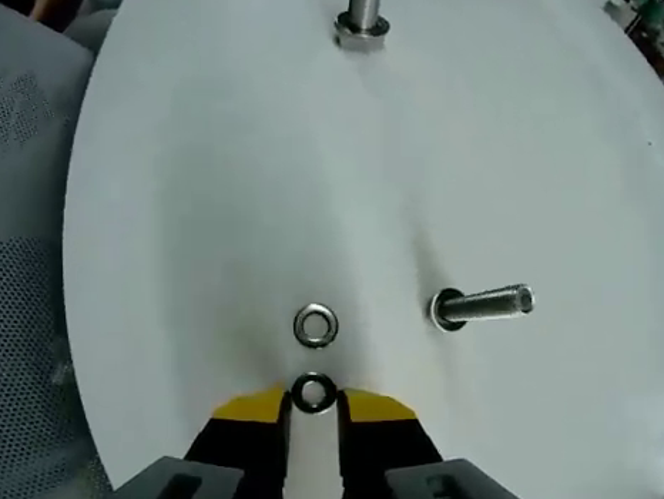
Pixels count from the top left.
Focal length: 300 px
[INFO] the small metal washer located at (315, 310) width (real): 19 millimeters
[INFO] sensor-to-small metal washer located at (315, 310) distance: 125 millimeters
